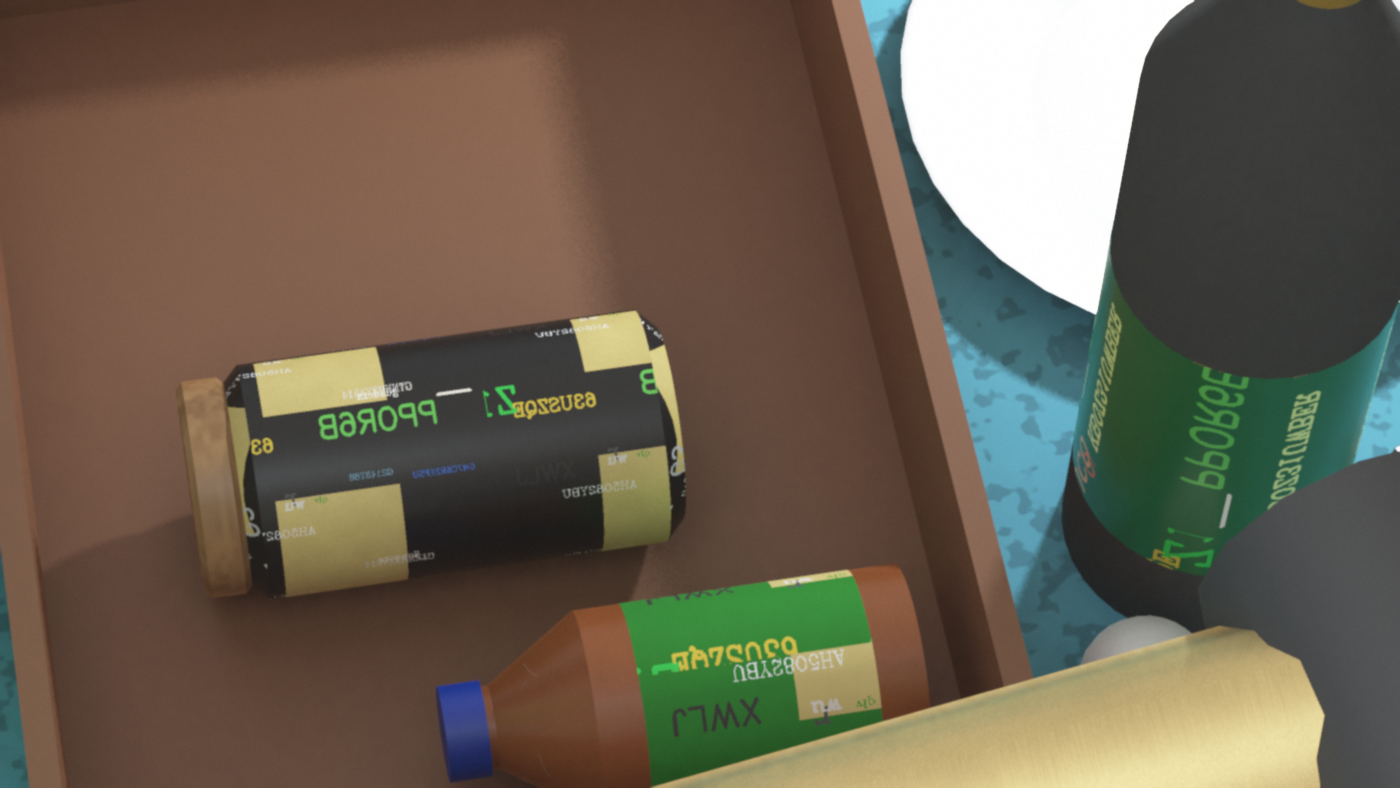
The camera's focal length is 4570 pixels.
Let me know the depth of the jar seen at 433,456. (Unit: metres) 1.41 m
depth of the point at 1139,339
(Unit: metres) 1.35 m
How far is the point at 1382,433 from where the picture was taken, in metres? 1.51 m
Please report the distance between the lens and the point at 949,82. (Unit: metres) 1.57 m
